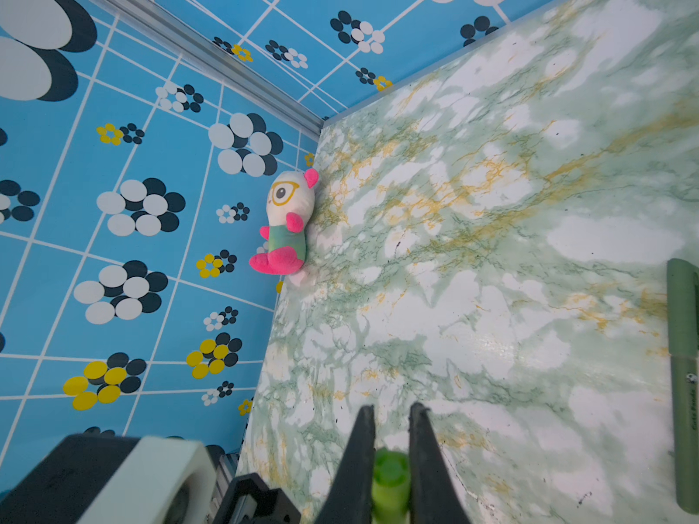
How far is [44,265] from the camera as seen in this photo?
19.98 inches

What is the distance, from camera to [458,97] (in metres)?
0.361

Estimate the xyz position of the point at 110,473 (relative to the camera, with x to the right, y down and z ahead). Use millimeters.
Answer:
(-72, 61, 101)

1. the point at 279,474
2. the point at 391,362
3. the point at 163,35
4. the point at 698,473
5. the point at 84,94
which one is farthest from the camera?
the point at 163,35

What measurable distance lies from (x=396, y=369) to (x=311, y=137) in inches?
23.25

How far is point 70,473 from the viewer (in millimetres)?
102

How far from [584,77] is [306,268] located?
1.561ft

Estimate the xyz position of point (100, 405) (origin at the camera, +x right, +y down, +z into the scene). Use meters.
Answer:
(-0.414, 0.225, 0.558)

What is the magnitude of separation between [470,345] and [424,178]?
20.8 centimetres

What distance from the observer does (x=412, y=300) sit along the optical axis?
34.8 cm

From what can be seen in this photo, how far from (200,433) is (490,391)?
0.621 m

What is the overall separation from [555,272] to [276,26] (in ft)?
1.784

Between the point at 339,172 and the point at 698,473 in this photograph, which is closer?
the point at 698,473

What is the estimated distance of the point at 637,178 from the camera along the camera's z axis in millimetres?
197

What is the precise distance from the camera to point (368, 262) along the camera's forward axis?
42.9cm

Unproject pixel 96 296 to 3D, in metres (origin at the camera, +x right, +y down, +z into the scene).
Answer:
(-0.413, 0.052, 0.544)

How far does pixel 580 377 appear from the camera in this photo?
201 mm

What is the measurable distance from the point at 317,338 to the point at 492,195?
33.5cm

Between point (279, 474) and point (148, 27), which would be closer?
point (279, 474)

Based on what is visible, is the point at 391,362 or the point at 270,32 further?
the point at 270,32

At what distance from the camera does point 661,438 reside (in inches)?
6.36

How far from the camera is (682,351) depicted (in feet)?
0.506

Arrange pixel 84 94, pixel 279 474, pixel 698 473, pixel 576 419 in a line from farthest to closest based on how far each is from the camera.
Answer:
pixel 84 94, pixel 279 474, pixel 576 419, pixel 698 473
